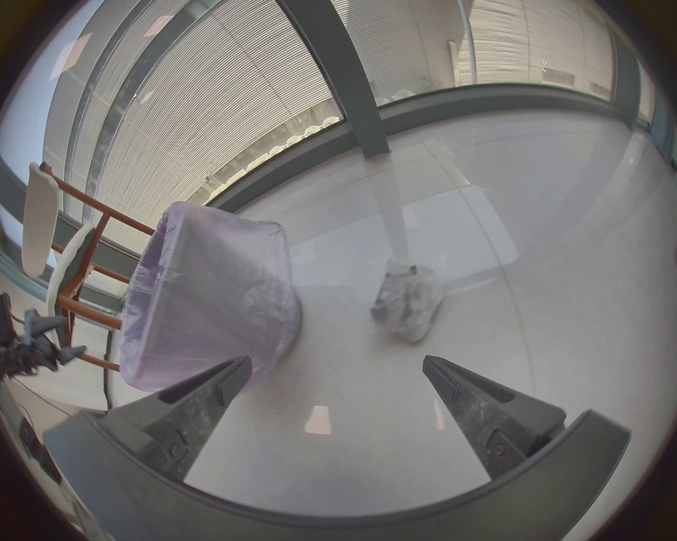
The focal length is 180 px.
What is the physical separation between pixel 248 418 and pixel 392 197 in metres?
0.536

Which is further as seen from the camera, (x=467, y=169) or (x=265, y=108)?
(x=265, y=108)

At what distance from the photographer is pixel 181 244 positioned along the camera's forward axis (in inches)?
4.67

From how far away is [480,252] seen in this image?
0.241 m

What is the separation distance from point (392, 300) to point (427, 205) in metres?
0.219

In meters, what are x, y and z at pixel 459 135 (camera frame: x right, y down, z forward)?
(0.299, -0.328, 0.325)

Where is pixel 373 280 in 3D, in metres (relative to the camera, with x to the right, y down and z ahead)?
(0.063, 0.015, 0.299)

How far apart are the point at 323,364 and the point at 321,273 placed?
0.162 meters

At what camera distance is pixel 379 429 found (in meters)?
0.208

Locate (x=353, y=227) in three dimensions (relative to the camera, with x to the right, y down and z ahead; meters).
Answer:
(0.034, -0.087, 0.354)

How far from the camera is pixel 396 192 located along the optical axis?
0.342 metres

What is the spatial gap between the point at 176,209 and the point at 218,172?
54.1 centimetres

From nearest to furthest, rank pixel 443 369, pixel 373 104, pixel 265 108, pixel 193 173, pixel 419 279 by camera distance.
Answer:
1. pixel 443 369
2. pixel 419 279
3. pixel 373 104
4. pixel 265 108
5. pixel 193 173

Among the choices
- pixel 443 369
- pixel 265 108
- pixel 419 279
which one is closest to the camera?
pixel 443 369

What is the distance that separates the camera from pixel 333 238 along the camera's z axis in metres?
0.362

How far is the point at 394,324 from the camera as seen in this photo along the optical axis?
0.213m

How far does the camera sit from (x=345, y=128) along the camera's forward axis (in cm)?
41.8

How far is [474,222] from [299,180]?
446 mm

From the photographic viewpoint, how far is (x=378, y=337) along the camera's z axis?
0.263 meters

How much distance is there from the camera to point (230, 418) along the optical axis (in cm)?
30.1

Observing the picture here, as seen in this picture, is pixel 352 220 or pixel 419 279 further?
pixel 352 220

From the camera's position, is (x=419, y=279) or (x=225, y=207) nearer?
(x=419, y=279)

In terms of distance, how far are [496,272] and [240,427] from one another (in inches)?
22.01
